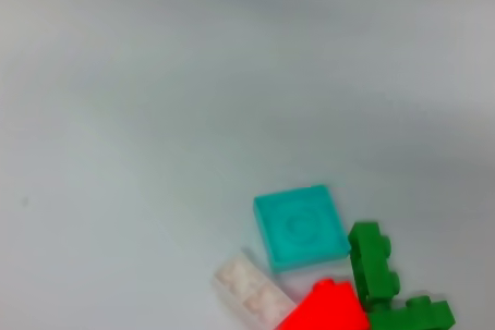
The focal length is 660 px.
How wide is the blue block at (301, 229), so I know how far to open the claw (inches)? Tell me briefly.
Best guess: 1.3 inches.

How far is it from the blue block at (301, 229) over to the dark red block at (330, 319) (inches)? Tell me briefly.
I'd say 1.5 inches.

How far into the scene is the blue block at (301, 229), counting from the camera (inches)? Tell me briefly.
It's roughly 10.4 inches from the lens.

